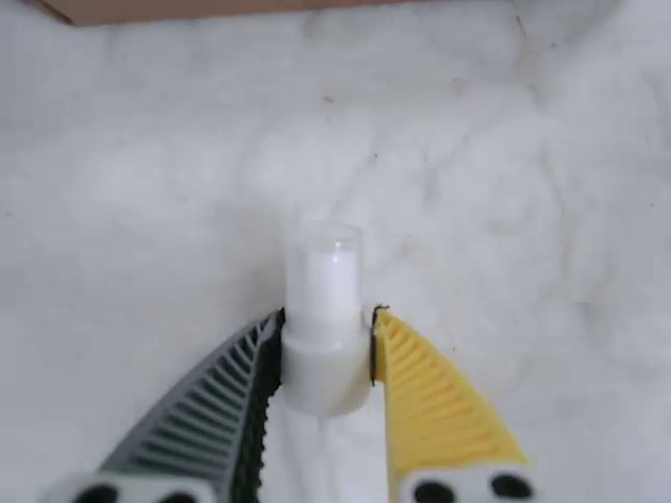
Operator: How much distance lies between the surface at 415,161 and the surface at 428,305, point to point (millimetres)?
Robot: 51 mm.
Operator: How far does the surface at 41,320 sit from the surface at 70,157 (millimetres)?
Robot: 56 mm.
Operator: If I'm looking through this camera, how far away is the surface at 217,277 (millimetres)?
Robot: 164 mm.
